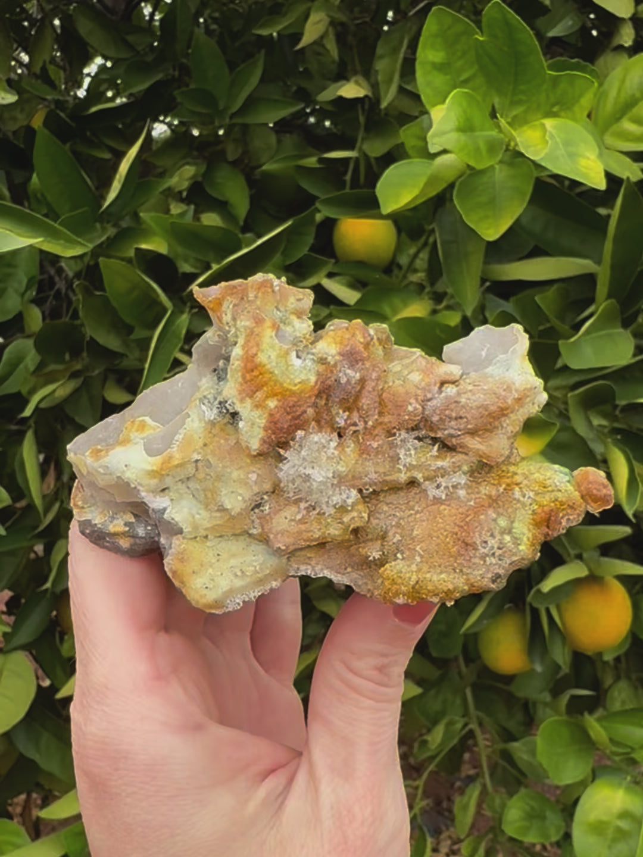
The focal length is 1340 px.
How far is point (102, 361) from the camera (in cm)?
107.3
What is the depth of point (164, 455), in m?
0.772
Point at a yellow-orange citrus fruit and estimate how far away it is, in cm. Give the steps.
Pixel: (596, 615)
Opposite edges: (580, 650), (612, 578)
Size in pixels = √((612 − 580)² + (650 − 578)²) = 79 px
Physical size ≈ 6.3 cm
Depth = focal length × physical size / size in pixels = 1340 × 6.3 / 79 = 106.9 cm
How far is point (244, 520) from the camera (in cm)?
79.0
